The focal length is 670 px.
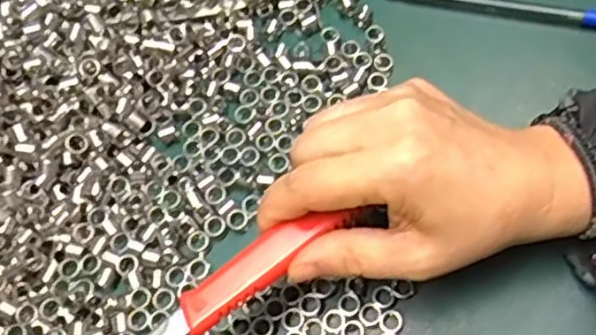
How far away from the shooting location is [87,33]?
0.365 meters

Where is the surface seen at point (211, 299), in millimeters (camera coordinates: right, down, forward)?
(-32, 50, 265)

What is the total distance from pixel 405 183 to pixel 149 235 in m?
0.150

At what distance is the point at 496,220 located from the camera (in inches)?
10.03

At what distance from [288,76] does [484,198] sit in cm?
14.9

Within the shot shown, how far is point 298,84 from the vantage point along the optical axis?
1.180 feet

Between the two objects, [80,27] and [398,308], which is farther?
[80,27]

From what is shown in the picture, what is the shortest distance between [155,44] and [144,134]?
49 millimetres

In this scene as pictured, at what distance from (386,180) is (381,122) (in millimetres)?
25

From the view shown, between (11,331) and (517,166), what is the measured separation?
0.797ft

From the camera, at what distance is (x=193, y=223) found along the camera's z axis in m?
0.340

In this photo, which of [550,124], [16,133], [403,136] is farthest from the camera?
[16,133]

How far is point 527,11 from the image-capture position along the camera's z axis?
360mm

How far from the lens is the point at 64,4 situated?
36.2 centimetres

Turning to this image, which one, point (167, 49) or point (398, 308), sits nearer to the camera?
point (398, 308)

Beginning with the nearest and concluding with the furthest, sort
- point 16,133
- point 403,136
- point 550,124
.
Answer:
point 403,136
point 550,124
point 16,133

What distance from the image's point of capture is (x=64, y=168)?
1.178 ft

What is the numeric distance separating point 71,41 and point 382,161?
199mm

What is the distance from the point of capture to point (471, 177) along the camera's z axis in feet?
0.822

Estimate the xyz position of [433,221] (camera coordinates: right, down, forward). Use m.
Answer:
(0.051, 0.020, 0.252)

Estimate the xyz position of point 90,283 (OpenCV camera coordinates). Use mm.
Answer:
(-97, 55, 337)

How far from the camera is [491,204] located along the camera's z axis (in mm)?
251

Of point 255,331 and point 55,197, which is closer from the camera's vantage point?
point 255,331
